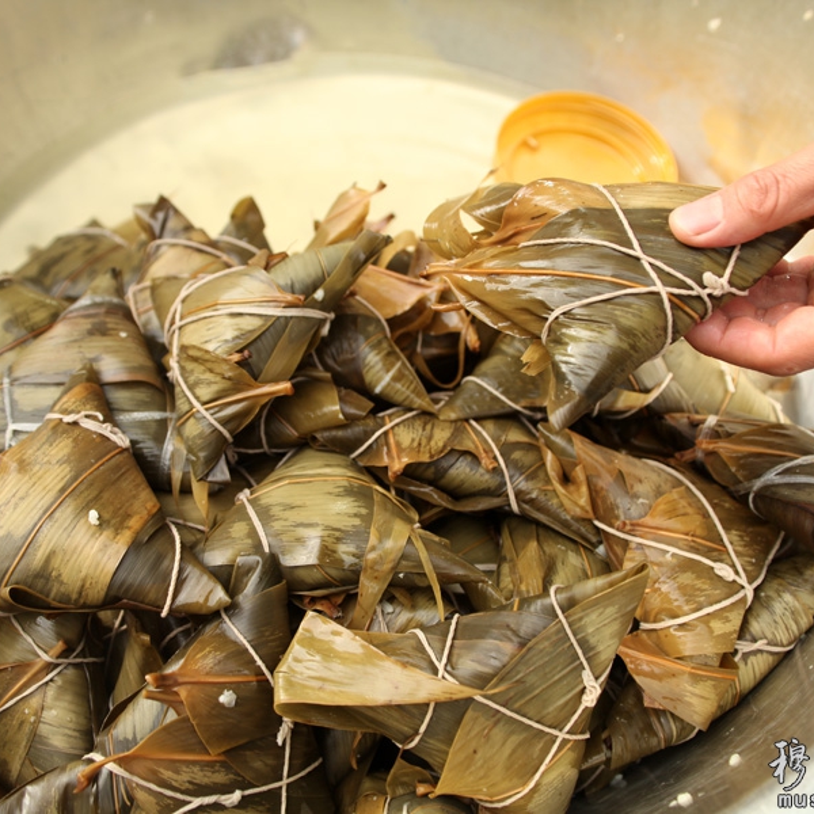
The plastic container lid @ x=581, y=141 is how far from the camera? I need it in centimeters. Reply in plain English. The plastic container lid @ x=581, y=141 appears at a camera distance of 38.4 centimetres.
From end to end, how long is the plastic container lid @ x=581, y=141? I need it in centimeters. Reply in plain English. Taking its longest dimension, the plastic container lid @ x=581, y=141 measures about 8.0 centimetres.
